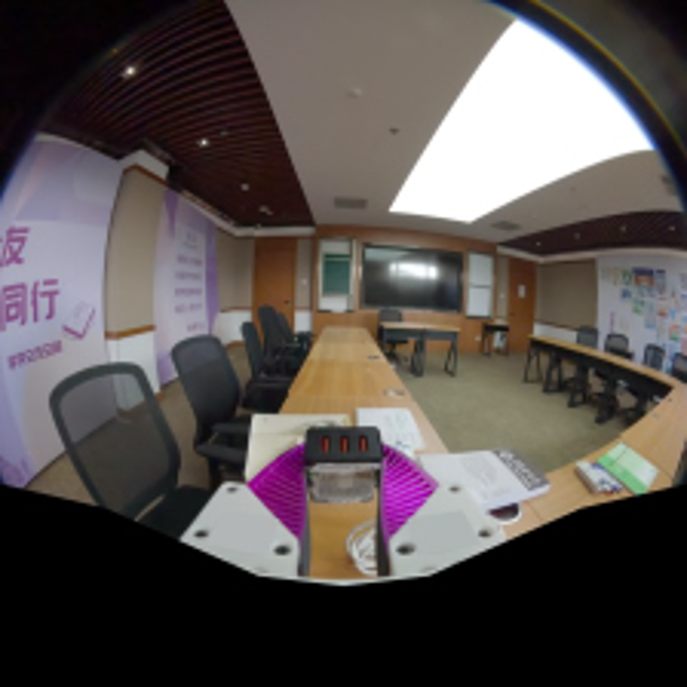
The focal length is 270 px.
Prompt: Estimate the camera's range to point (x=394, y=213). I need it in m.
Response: 4.203 m

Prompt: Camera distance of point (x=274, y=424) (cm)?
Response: 55.3 cm

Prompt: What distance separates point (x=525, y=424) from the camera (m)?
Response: 2.163 m

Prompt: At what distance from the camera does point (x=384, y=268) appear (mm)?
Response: 5378 mm

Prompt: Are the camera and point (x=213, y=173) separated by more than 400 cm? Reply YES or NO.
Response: NO

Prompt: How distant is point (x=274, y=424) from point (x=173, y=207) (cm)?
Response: 321.3 cm

